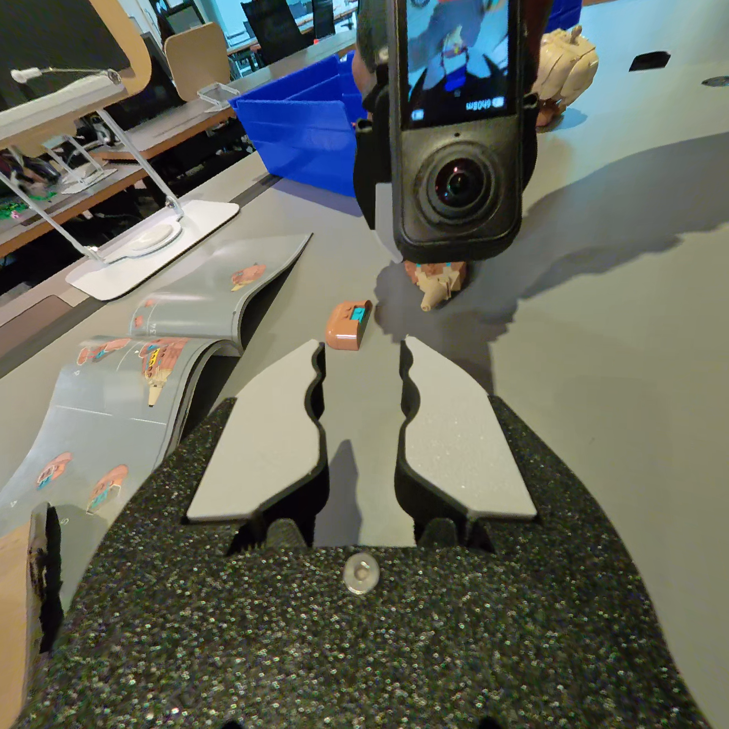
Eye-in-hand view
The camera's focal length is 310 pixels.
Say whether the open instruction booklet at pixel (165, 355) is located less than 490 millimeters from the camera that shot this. Yes
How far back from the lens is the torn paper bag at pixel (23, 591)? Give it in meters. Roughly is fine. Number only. 0.15
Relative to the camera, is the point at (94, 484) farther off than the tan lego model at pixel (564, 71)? No
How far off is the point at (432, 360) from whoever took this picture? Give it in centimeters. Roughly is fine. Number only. 11
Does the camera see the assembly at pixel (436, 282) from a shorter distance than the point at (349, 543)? No
